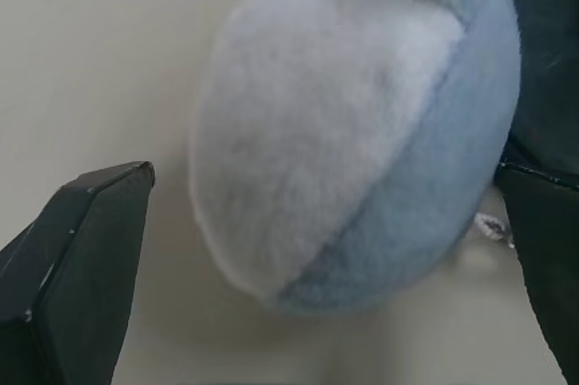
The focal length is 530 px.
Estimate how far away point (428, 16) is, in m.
0.08
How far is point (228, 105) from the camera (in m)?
0.09
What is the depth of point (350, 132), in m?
0.07
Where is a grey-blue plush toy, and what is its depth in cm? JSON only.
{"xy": [359, 92], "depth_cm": 7.5}
